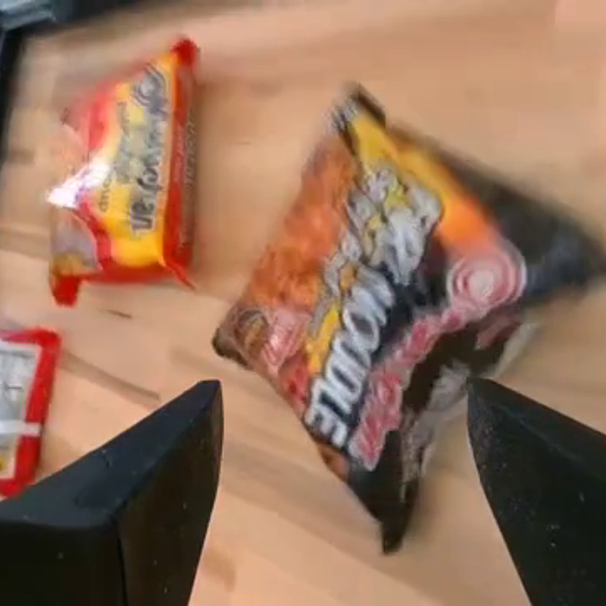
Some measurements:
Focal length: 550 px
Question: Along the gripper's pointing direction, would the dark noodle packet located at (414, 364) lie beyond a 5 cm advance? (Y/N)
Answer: Y

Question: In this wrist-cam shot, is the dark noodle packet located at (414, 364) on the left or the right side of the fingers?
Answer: right

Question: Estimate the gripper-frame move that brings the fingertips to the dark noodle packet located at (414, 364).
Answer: right by 2.8 cm, down by 2.7 cm, forward by 7.1 cm

